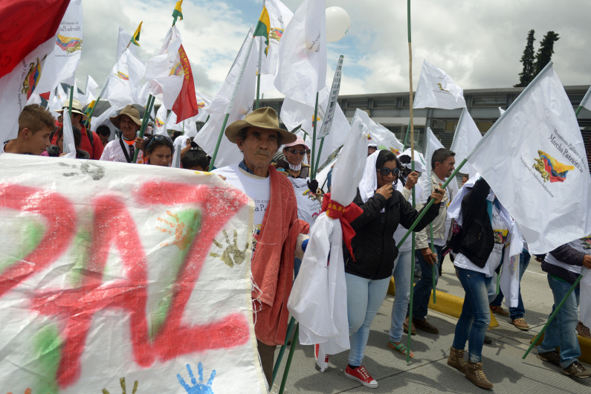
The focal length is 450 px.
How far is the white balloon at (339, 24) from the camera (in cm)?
489.5
